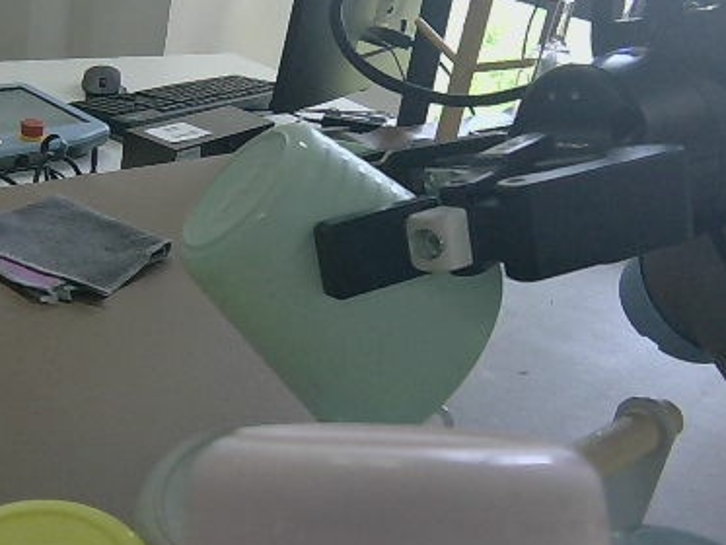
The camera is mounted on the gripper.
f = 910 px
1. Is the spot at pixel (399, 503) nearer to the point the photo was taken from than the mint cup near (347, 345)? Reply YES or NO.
YES
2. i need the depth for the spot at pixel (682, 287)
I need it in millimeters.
394 mm
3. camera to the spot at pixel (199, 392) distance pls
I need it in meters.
0.559 m
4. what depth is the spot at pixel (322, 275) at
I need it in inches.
10.9 in
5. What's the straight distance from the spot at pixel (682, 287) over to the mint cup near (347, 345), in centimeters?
17.7 cm
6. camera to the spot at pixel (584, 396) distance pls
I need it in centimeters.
66.5 cm
